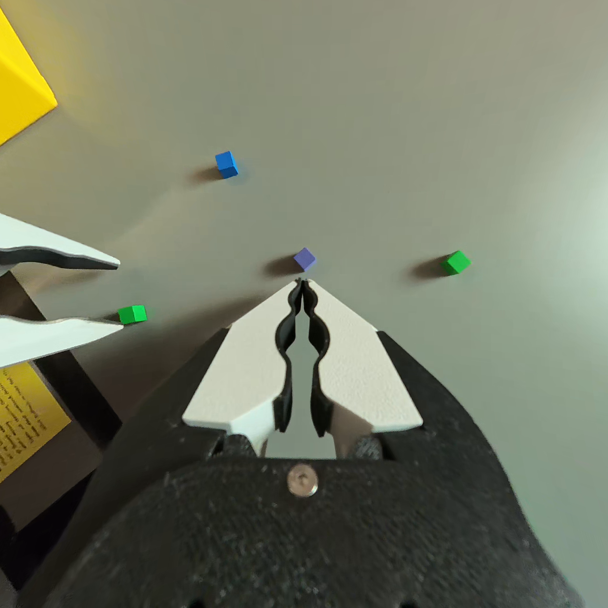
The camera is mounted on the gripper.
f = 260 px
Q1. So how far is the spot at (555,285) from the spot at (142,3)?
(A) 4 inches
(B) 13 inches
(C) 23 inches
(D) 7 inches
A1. (B)

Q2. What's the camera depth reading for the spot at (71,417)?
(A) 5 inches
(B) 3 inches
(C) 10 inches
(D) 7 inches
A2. (D)

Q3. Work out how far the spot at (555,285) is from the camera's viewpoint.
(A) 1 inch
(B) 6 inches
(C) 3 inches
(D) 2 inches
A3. (B)

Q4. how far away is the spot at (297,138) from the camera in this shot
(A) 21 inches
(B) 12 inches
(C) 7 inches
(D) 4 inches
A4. (C)

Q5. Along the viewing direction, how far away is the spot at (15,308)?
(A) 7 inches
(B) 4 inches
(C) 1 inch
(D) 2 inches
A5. (A)

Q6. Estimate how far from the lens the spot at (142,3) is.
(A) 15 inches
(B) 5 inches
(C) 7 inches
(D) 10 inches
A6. (C)

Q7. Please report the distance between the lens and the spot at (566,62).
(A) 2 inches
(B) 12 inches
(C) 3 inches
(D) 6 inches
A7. (D)

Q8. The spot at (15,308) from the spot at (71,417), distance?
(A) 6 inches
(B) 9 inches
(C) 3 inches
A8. (C)

